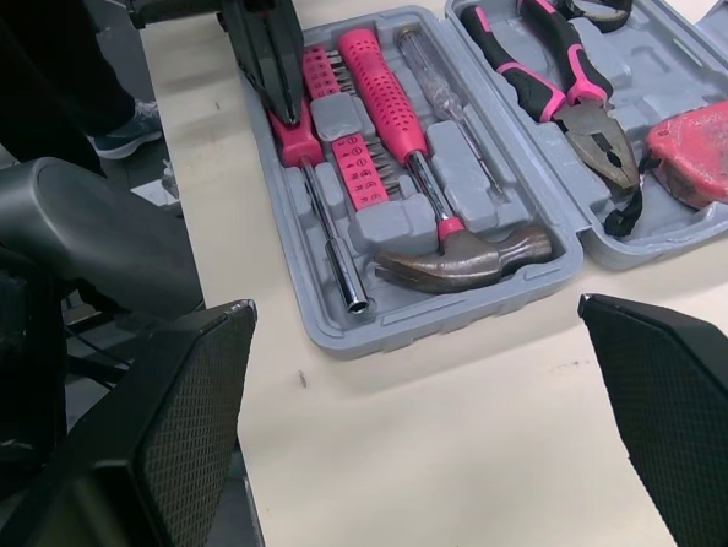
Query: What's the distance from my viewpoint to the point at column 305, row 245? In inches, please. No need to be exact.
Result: about 8 in
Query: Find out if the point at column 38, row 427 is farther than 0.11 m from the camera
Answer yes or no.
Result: yes
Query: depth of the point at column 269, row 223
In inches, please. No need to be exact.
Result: about 9 in
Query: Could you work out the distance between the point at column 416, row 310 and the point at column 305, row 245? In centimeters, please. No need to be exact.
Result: about 6 cm
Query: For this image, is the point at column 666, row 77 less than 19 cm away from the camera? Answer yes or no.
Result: no
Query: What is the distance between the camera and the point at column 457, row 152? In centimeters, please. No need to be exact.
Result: about 24 cm
